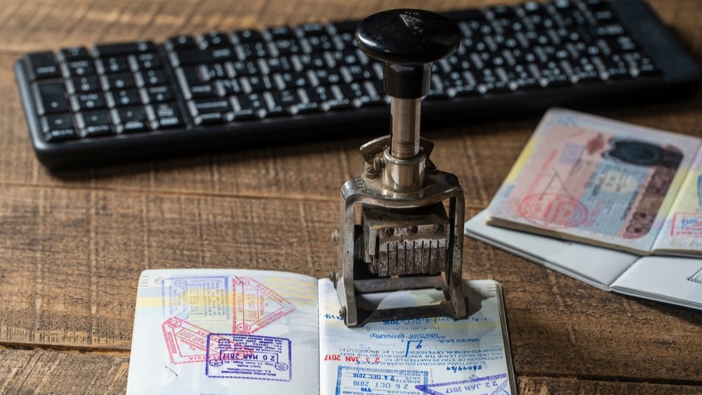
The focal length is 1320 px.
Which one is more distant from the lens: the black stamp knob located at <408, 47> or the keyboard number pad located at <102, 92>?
I think the keyboard number pad.
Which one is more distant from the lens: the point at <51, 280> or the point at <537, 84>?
I think the point at <537, 84>.
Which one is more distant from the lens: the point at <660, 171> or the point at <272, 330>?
I think the point at <660, 171>.
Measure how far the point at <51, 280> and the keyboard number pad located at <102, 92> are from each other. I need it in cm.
Around 13.2 centimetres.
